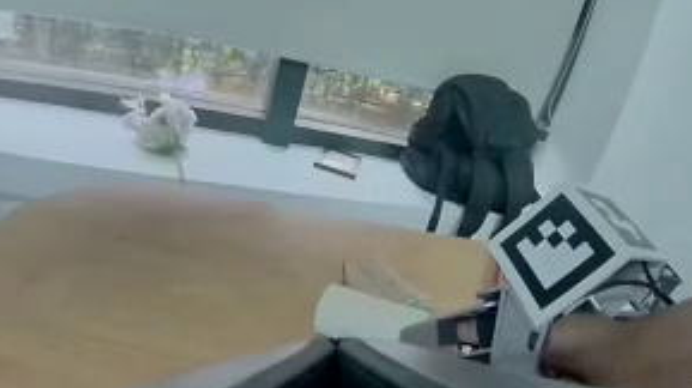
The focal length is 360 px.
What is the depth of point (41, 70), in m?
0.793
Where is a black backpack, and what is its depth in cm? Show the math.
Location: (472, 140)
Edge pixels: (445, 81), (494, 208)
Size in pixels = sqrt((494 - 445)**2 + (208 - 81)**2) = 136 px
Physical size ~ 35.5 cm
Distance from the camera = focal length * physical size / size in pixels = 360 * 35.5 / 136 = 94.0 cm
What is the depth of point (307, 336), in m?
0.326
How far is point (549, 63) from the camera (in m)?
1.050
